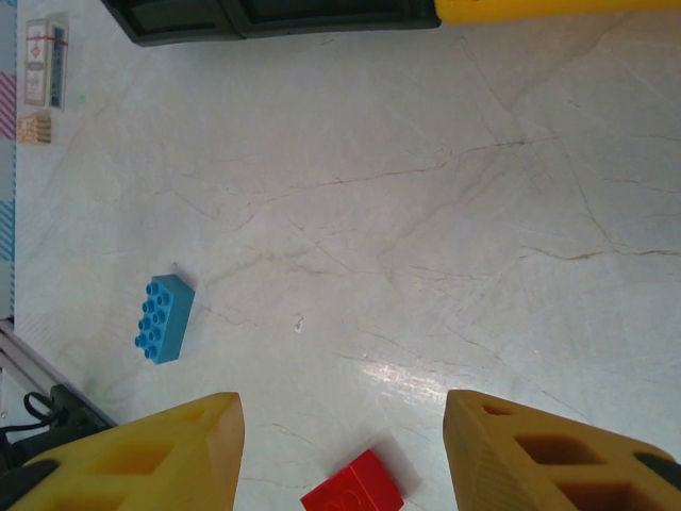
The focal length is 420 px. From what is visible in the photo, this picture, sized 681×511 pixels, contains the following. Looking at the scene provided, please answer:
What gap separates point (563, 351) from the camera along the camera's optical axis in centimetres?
17.2

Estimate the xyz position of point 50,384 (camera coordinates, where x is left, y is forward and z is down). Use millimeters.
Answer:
(350, 509, 157)

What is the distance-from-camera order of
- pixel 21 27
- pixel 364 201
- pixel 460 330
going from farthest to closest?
1. pixel 21 27
2. pixel 364 201
3. pixel 460 330

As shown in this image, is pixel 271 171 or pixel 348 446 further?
pixel 271 171

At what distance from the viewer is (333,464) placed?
24.8 centimetres

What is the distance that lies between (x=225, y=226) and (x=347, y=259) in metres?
0.108

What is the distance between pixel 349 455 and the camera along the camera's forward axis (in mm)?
241

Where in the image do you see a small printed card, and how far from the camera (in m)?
(44, 48), 0.429 m

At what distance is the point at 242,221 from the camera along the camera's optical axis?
286 millimetres

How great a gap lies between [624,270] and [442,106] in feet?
0.345

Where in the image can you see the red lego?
[354, 495]

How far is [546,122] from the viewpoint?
0.565ft

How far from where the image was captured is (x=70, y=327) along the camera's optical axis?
465 millimetres

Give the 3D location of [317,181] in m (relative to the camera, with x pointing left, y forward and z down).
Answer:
(0.010, 0.246, -0.044)

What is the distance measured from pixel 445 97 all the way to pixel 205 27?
148mm

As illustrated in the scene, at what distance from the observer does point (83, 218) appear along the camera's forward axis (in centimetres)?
43.4

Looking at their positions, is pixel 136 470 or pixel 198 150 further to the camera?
pixel 198 150

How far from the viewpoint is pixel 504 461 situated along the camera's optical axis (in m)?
0.062

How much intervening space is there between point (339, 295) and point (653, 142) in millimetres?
158

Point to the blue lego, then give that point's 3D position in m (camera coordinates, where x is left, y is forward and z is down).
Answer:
(163, 316), at (0.130, 0.315, 0.045)
